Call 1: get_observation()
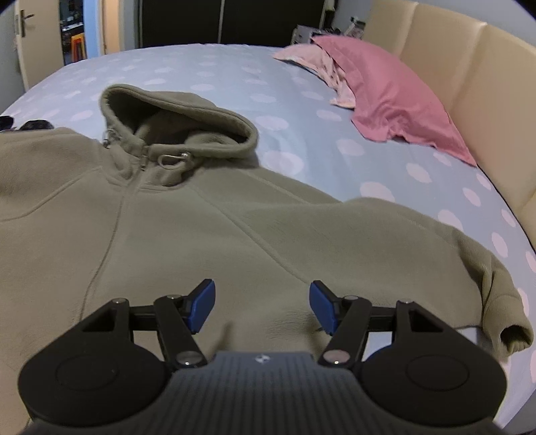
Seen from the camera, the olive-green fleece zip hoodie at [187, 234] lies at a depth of 0.266 metres.
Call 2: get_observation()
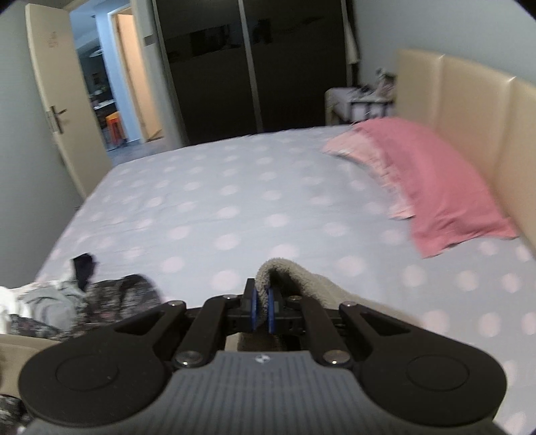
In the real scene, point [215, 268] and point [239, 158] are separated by 0.700 metres, point to point.
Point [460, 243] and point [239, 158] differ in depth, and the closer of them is point [460, 243].
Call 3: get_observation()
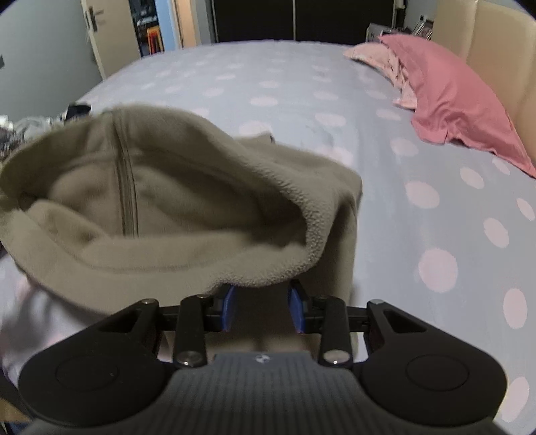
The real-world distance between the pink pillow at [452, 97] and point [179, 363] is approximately 0.751 metres.
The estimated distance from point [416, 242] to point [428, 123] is 0.397 metres.
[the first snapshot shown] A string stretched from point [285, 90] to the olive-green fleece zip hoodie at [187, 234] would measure 0.622 metres.
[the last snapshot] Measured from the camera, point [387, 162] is 0.432 metres away.
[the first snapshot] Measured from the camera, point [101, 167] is 0.317 metres away.
